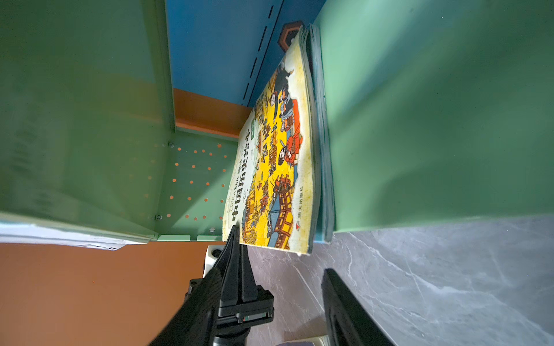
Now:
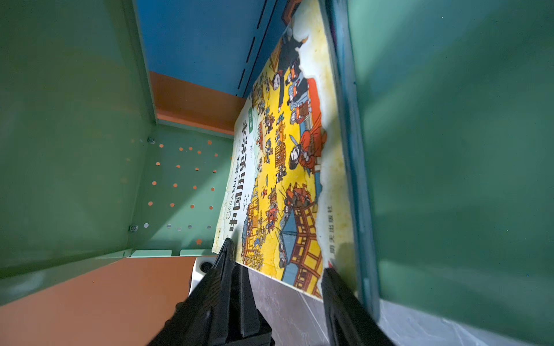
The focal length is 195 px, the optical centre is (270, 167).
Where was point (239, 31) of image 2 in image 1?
[244, 53]
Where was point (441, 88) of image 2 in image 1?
[364, 100]
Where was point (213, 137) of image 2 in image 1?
[222, 141]
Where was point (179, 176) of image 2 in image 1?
[195, 174]
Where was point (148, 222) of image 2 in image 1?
[170, 212]
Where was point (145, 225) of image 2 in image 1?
[168, 215]
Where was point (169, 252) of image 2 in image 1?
[188, 237]
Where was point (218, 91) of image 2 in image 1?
[227, 101]
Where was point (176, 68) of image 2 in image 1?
[192, 84]
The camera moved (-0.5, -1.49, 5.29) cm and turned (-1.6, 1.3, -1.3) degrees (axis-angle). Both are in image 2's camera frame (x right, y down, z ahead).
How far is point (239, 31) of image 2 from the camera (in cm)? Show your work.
In image 1: (244, 53)
Lens distortion: small, but non-square pixels can throw off triangulation
Depth ≈ 24.8 cm
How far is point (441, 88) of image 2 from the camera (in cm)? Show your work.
In image 1: (364, 100)
Lens distortion: small
Corrected for the turn = (364, 100) rotated by (1.6, -1.3, 1.3) degrees = (361, 97)
Parallax in x = 361 − 441 = -80 px
Pixels from centre = 361 − 270 = 91 px
Depth = (focal length × move right − pixels from centre × move ahead) ÷ parallax = (195 × (-0.5) − 91 × 5.29) ÷ (-80) = (-97.5 − 481.39) ÷ (-80) = -578.89 ÷ (-80) = 7.2 cm
